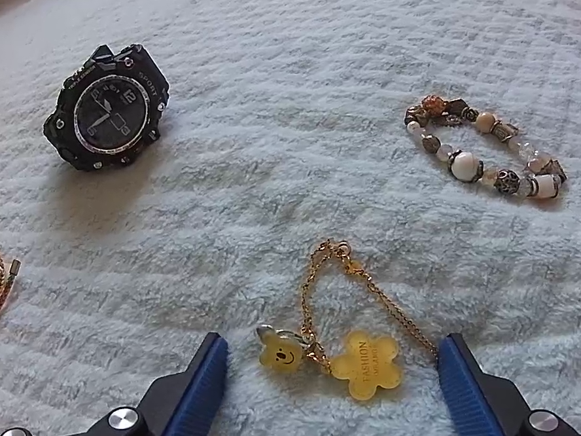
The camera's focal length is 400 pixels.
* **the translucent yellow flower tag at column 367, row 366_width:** 2.0 cm
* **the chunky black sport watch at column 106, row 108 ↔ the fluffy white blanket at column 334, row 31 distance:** 15.6 cm
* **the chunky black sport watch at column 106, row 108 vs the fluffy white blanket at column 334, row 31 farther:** the fluffy white blanket
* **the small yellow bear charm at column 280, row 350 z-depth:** 11.0 cm
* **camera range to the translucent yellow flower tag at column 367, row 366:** 10.9 cm
